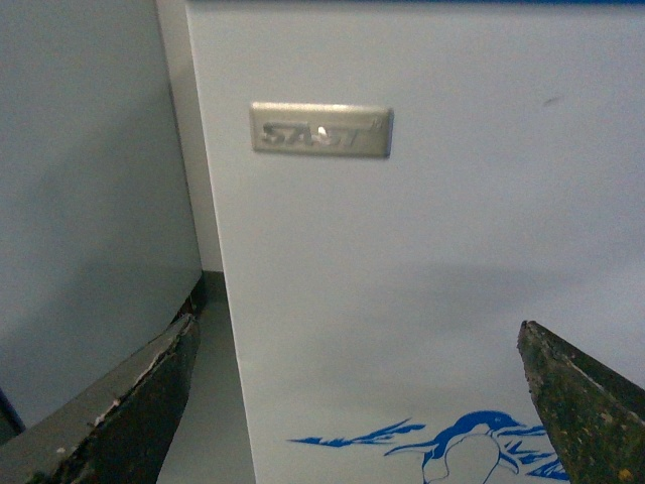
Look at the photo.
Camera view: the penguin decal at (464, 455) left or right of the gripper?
right
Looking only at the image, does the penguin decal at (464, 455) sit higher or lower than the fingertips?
lower
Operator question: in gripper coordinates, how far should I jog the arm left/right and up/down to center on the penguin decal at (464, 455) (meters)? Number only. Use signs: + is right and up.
[0.106, -0.237]
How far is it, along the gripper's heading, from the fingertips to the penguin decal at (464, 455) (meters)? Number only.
0.118
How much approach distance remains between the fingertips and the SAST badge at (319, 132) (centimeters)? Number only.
13.3
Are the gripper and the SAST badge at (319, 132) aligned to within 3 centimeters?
yes
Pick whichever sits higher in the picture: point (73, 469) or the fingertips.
the fingertips
